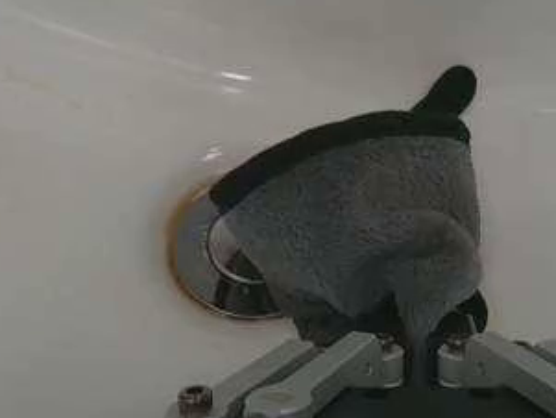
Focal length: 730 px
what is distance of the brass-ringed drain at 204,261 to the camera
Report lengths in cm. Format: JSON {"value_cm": 25.2}
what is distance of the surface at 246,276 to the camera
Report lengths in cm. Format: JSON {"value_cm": 25.1}
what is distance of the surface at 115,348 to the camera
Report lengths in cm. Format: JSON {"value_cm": 24.0}
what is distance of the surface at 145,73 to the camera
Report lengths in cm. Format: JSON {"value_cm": 26.6}
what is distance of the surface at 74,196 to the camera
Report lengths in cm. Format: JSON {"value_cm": 25.8}
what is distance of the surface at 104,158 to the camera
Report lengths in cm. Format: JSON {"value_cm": 26.2}
